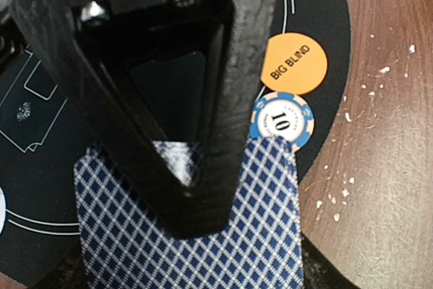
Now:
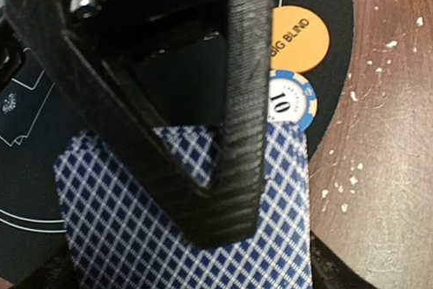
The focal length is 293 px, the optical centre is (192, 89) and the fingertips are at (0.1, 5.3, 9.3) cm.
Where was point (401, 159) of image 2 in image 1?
[389, 175]
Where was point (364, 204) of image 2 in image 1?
[355, 215]
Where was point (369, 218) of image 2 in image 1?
[359, 227]
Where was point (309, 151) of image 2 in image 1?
[304, 164]
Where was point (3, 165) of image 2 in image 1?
[16, 170]
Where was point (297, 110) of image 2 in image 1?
[296, 129]
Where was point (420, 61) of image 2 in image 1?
[410, 85]
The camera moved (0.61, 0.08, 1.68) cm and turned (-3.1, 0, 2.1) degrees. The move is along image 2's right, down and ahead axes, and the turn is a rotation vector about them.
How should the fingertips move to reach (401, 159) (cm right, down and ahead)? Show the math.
Same point in image 1: (389, 175)
Lens distortion: significant, but it mostly cancels in the depth
With the camera's turn undone = (389, 175) rotated by (3.1, 0, -2.1) degrees = (389, 151)
Parallax in x = 389 - 401 = -12 px
Pixels from centre = 389 - 192 = 197 px
Depth = (focal length * move right - pixels from centre * move ahead) / parallax = (293 * 0.61 - 197 * 1.68) / (-12) = (178.73 - 330.96) / (-12) = -152.23 / (-12) = 12.7 cm
Right of the camera ~ 11.2 cm
Down from the camera ~ 3.8 cm
From the fingertips = (right, down, depth) - fingertips = (11.2, 3.8, 12.7) - (0.1, 5.3, 9.3) = (11.1, -1.5, 3.4) cm
Between the fingers? no
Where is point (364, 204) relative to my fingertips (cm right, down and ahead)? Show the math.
Same point in image 1: (355, 215)
Lens distortion: too large to triangulate
Estimated depth ~ 12.5 cm
Right of the camera ~ 8.9 cm
Down from the camera ~ 5.9 cm
From the fingertips = (right, down, depth) - fingertips = (8.9, 5.9, 12.5) - (0.1, 5.3, 9.3) = (8.8, 0.6, 3.2) cm
Between the fingers? no
